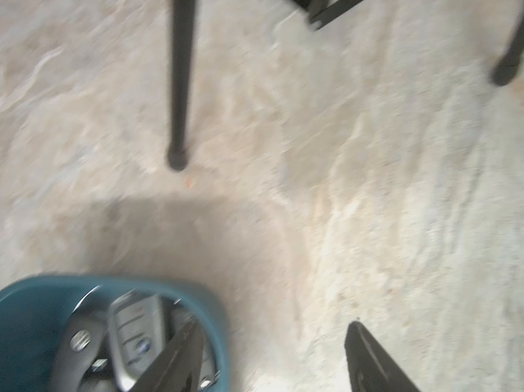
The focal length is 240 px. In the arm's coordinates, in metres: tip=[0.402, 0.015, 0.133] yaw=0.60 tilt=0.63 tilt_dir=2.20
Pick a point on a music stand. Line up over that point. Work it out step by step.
Music stand: pixel (177, 81)
Going straight down, the gripper lands at: (275, 279)
Error right in the image ≈ -0.062 m
Error up in the image ≈ 0.124 m
Image right, in the arm's axes = (cos(yaw), sin(yaw)) = (cos(0.60), sin(0.60)) = (0.825, 0.565)
Image up, in the arm's axes = (-sin(yaw), cos(yaw)) = (-0.565, 0.825)
Move = error right * image right + error up * image up = -0.062 * (0.825, 0.565) + 0.124 * (-0.565, 0.825) = (-0.121, 0.067) m
New position = tip + move = (0.402, 0.015) + (-0.121, 0.067) = (0.281, 0.082) m
Length of the move = sqrt((-0.121)^2 + 0.067^2) = 0.138 m
Lined up before moving (within 0.02 m)? 0.138 >= 0.02, so no
